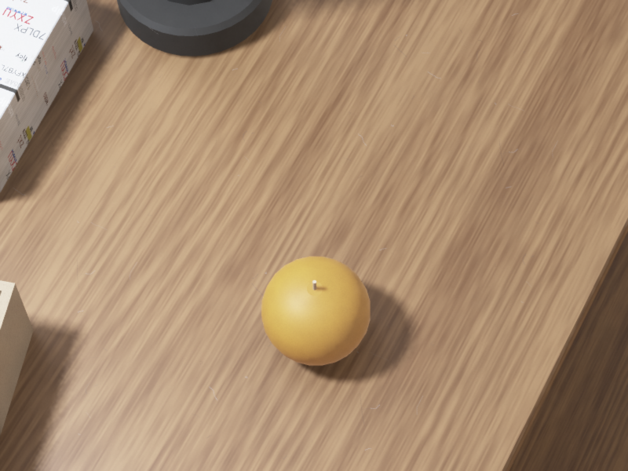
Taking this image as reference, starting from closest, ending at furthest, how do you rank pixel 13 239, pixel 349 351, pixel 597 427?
pixel 349 351
pixel 13 239
pixel 597 427

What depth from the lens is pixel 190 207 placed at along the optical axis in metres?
1.287

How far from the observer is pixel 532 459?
2.076 metres

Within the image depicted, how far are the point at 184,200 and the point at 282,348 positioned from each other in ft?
0.521

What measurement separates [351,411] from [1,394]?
0.237 metres

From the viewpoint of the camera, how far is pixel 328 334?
46.25 inches

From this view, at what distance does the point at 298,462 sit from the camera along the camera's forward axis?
3.916 feet

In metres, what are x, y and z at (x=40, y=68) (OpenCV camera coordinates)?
(-0.199, -0.121, 1.286)

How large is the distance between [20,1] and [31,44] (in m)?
0.039

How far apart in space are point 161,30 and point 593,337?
3.222 feet

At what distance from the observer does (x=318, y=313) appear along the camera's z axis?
1172 millimetres

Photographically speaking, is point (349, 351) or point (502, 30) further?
point (502, 30)

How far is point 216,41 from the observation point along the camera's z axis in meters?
1.331

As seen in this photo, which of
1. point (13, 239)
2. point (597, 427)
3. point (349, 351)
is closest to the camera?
point (349, 351)

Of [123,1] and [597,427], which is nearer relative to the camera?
[123,1]

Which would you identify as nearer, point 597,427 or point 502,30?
point 502,30

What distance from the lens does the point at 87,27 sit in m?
1.347

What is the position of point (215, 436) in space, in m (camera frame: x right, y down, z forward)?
(-0.067, 0.137, 1.204)

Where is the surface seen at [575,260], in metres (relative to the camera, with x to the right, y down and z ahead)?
(0.186, 0.018, 1.260)

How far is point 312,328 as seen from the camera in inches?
46.17

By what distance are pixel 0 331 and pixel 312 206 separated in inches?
9.96

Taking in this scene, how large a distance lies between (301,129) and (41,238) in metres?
0.208

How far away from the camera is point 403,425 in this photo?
120.4cm
